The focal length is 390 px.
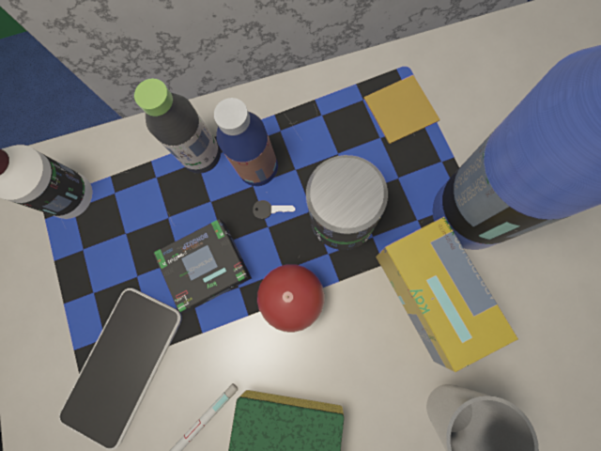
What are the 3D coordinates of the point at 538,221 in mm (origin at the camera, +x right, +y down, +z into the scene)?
(181, -3, 297)

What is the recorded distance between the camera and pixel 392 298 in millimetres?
436

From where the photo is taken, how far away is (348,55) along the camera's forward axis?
503mm

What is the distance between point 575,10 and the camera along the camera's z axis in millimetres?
493

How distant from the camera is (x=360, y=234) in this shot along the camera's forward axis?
0.363 meters

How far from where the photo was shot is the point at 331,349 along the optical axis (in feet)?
1.408

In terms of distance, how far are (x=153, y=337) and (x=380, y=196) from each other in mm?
294

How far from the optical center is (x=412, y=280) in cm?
36.4

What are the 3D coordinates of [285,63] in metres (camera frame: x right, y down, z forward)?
(-0.038, -0.425, 1.024)

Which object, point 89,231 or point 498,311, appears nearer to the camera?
point 498,311

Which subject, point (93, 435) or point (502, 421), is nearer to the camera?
point (502, 421)

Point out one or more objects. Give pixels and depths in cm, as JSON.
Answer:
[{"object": "bottle", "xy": [177, 126], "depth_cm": 37.9}, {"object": "tile", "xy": [401, 109], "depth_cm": 47.8}, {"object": "phone", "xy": [120, 368], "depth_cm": 43.3}, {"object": "cup", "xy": [478, 421], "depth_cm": 38.8}]

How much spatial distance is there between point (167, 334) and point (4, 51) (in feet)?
5.003

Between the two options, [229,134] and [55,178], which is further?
[55,178]

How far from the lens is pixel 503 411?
33.4cm

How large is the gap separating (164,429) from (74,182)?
297mm

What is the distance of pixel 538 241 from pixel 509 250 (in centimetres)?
3.4

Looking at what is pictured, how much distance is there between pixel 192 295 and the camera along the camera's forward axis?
0.424 meters
